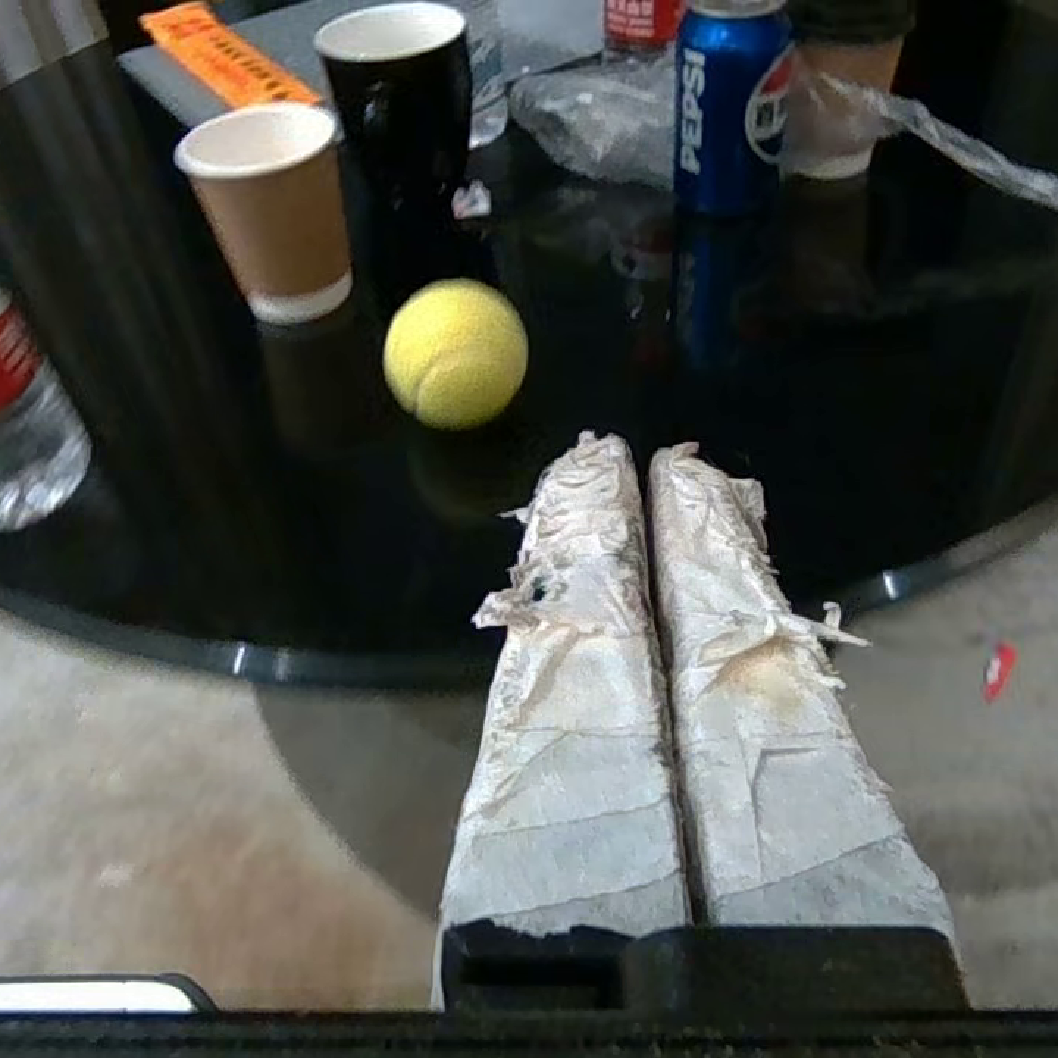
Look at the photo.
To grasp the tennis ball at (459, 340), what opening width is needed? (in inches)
2.5 inches.
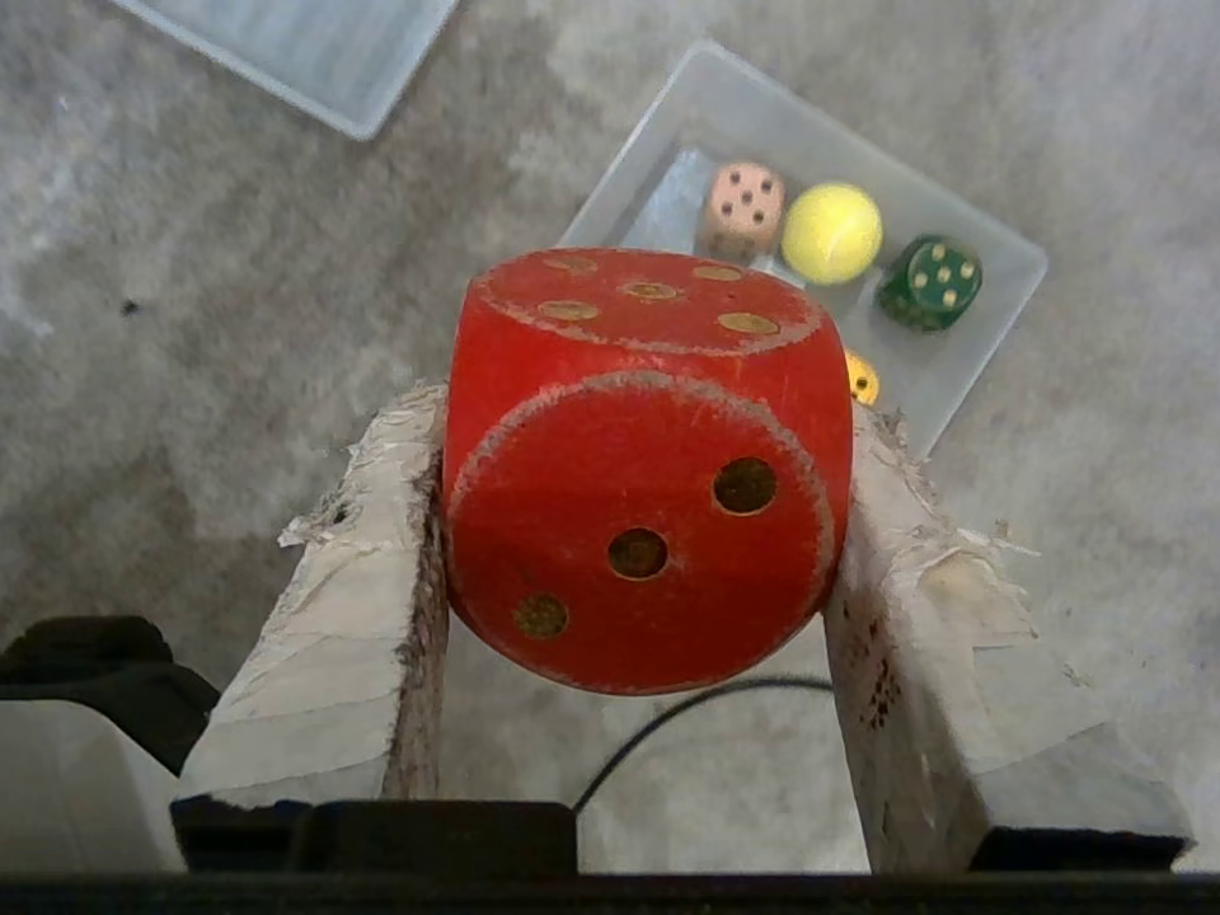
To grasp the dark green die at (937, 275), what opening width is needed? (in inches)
2.1 inches.
